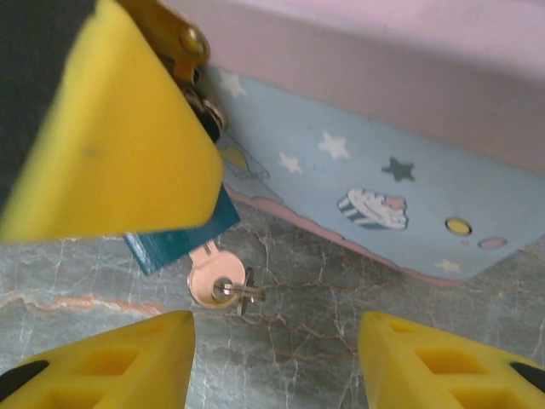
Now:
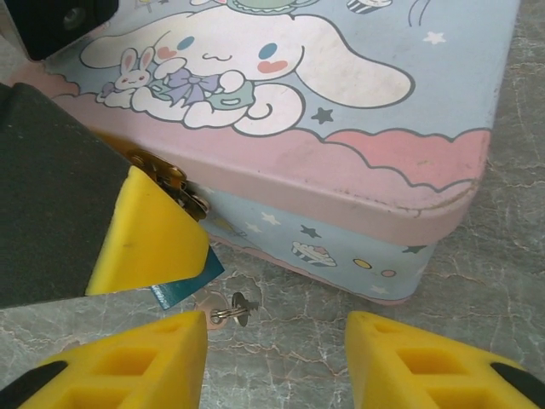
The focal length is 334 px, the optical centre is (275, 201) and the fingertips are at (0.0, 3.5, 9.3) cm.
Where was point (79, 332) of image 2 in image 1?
[24, 288]
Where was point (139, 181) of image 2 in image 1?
[117, 27]
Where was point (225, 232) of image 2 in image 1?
[232, 173]
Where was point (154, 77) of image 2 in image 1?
out of view
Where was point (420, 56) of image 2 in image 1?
out of view
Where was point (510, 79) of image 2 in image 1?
out of view
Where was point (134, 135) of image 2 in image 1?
out of view
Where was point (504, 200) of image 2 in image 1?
out of view
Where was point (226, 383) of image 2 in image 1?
[217, 358]
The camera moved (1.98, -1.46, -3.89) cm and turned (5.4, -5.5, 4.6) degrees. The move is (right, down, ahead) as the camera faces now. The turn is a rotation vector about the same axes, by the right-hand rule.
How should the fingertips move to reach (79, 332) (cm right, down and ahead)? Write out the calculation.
Same point in image 1: (24, 288)
Lens distortion: small
Corrected for the turn = (24, 288) rotated by (-5.4, 5.5, -4.6) degrees = (73, 334)
Shift in x = 73 - 79 = -6 px, too small to triangulate
Estimated depth ≈ 19.7 cm
Right of the camera ≈ -11.7 cm
Down from the camera ≈ 7.8 cm
From the fingertips = (right, down, depth) - fingertips = (-11.7, 7.8, 19.7) - (0.0, 3.5, 9.3) = (-11.7, 4.3, 10.4) cm
If I closed now, would that point be between the fingertips? no
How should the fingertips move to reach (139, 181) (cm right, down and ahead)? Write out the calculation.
Same point in image 1: (117, 27)
Lens distortion: small
Corrected for the turn = (117, 27) rotated by (-5.4, 5.5, -4.6) degrees = (149, 82)
Shift in y = 82 - 181 = -99 px
Pixels from centre = 82 - 201 = -119 px
Depth = (focal length × move down - pixels from centre × move ahead) / shift = (334 × (-1.46) - (-119) × (-3.89)) / (-99) = (-487.64 - 462.91) / (-99) = -950.55 / (-99) = 9.6 cm
Right of the camera = (x - centre x) × depth / focal length = (139 - 275) × 9.6 / 334 = -3.9 cm
Down from the camera = (y - centre y) × depth / focal length = (181 - 201) × 9.6 / 334 = -0.6 cm
From the fingertips = (right, down, depth) - fingertips = (-3.9, -0.6, 9.6) - (0.0, 3.5, 9.3) = (-3.9, -4.1, 0.3) cm
If I closed now, would that point be between the fingertips? no
